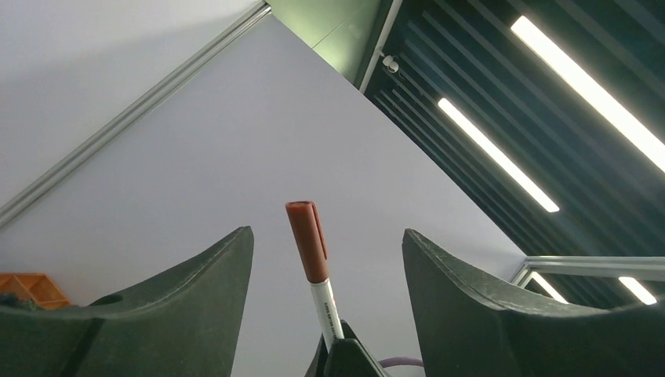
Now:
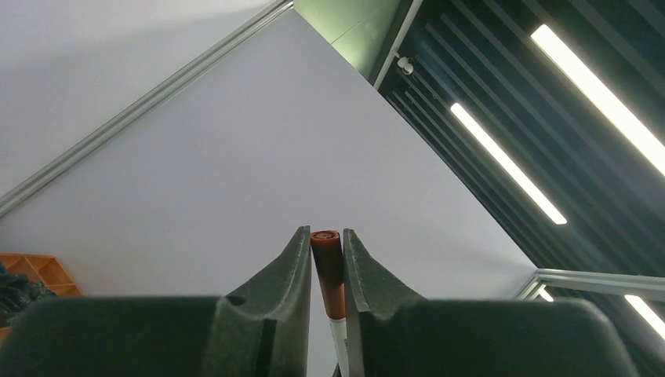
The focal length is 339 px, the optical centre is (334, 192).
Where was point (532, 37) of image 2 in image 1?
[513, 29]
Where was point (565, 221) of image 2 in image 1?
[557, 208]
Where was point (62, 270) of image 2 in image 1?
[53, 287]
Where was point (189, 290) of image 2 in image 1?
hidden
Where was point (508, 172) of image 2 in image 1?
[499, 164]
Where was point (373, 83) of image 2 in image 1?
[359, 85]
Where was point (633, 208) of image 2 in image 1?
[623, 192]
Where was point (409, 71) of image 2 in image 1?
[395, 69]
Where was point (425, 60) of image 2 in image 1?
[410, 57]
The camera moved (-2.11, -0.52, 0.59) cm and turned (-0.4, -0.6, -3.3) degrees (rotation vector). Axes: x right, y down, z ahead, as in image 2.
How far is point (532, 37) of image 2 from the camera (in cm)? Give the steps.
Match in image 1: (513, 29)
Lens distortion: small
With the camera's turn undone = (513, 29) rotated by (0.4, 0.6, 3.3) degrees = (527, 36)
Parallax in x = 527 - 532 = -5 px, too small to triangulate
Depth by eye ≈ 169.3 cm
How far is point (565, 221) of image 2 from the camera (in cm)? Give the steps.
Match in image 1: (557, 208)
Lens distortion: small
With the camera's turn undone = (557, 208) rotated by (0.4, 0.6, 3.3) degrees = (561, 219)
Parallax in x = 561 - 565 = -4 px, too small to triangulate
Depth by eye ≈ 244.6 cm
